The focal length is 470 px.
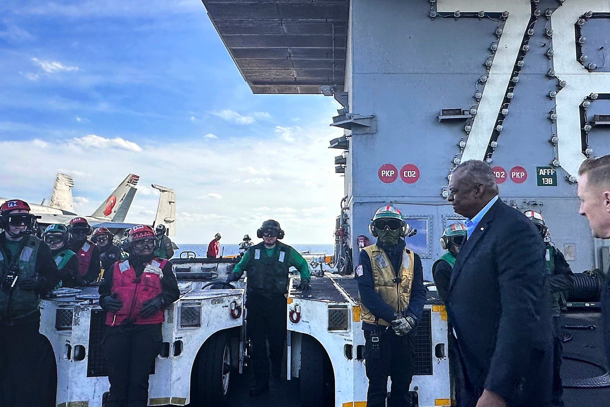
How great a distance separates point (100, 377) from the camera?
4.25m

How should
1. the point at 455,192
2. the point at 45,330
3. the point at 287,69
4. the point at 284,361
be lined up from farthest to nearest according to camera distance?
the point at 287,69
the point at 284,361
the point at 45,330
the point at 455,192

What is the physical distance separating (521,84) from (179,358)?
30.6 ft

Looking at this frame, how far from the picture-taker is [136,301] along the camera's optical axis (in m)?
3.96

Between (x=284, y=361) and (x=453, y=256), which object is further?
(x=284, y=361)

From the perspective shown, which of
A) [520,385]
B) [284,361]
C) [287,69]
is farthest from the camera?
[287,69]

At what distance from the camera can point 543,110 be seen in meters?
10.3

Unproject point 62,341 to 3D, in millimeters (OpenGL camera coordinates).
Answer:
(-2280, -1309, -4276)

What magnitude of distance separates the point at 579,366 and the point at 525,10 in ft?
25.1

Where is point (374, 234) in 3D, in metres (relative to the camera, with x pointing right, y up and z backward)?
(0.61, -0.28, -4.07)

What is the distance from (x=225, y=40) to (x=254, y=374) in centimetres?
1046

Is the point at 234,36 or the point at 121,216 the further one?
the point at 121,216

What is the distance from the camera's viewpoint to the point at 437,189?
10041mm

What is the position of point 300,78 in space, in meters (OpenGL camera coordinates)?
(-0.16, 4.45, -17.06)

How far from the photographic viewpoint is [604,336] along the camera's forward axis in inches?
64.4

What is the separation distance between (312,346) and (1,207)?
3.03 metres

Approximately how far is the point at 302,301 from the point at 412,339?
108cm

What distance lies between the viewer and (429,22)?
1044 centimetres

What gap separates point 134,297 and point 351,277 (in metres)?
4.67

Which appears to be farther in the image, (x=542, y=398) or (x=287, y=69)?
(x=287, y=69)

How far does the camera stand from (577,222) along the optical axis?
32.3ft

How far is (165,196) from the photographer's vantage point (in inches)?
1346

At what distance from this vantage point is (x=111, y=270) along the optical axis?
409 cm
